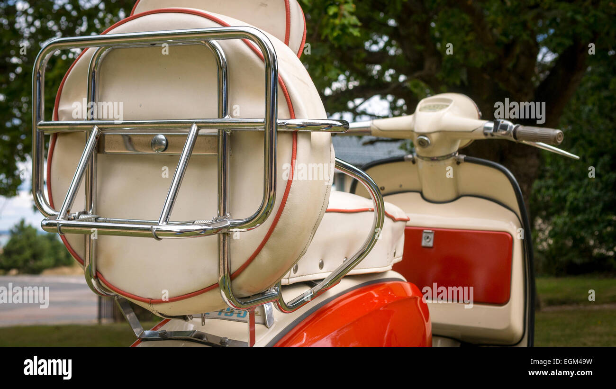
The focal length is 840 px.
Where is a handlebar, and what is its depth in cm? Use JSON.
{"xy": [455, 128], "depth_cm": 196.2}
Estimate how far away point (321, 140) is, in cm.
123.0
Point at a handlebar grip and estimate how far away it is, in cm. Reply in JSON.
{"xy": [538, 134], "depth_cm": 177.2}
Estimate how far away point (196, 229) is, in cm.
112.3
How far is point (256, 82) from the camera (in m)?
1.185
